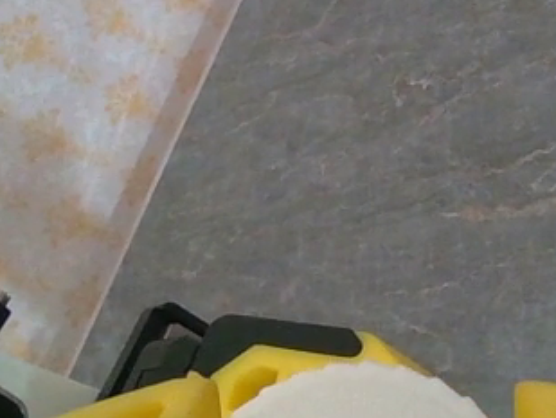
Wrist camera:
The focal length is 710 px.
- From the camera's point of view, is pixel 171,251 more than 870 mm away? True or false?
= false
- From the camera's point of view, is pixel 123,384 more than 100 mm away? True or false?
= true
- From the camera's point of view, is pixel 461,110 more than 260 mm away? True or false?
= true
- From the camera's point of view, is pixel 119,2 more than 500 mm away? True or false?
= true
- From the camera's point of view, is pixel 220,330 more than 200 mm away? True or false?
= false
